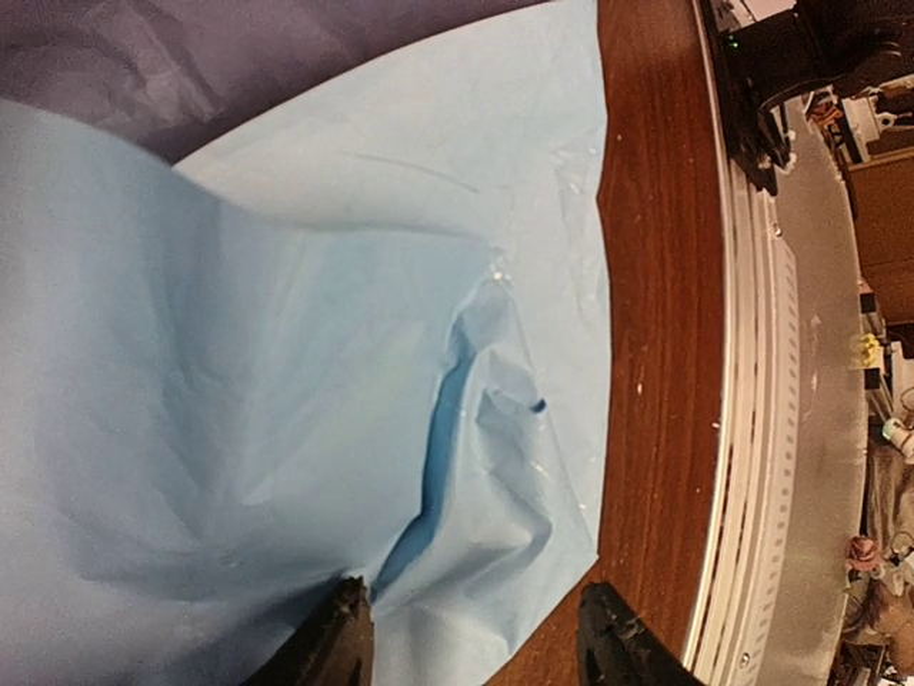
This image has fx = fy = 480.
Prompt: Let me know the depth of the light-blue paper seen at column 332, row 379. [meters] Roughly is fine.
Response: 0.09 m

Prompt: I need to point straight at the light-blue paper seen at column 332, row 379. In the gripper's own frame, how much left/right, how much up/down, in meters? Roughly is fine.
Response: 0.03 m to the left, then 0.04 m up

